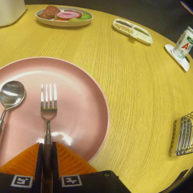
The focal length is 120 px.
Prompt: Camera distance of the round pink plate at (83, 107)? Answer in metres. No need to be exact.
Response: 0.18

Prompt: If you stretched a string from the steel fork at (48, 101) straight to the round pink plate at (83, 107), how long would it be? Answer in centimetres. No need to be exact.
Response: 5

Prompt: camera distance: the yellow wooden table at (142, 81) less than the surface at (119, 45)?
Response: yes

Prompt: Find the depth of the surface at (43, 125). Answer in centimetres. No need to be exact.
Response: 15

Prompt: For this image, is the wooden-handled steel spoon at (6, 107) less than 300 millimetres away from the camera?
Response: yes

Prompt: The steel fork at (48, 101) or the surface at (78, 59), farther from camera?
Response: surface at (78, 59)

